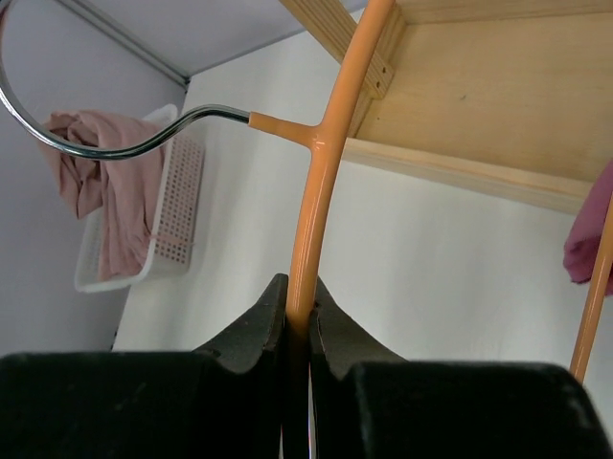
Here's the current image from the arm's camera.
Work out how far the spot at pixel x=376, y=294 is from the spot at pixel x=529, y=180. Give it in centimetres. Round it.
21 centimetres
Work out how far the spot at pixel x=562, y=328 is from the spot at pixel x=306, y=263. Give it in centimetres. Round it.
34 centimetres
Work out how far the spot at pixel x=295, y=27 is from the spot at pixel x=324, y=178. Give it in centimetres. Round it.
74 centimetres
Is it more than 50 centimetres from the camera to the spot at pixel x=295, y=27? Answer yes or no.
Yes
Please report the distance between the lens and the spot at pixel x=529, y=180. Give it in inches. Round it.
14 inches
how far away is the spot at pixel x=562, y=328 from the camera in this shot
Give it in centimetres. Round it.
34 centimetres
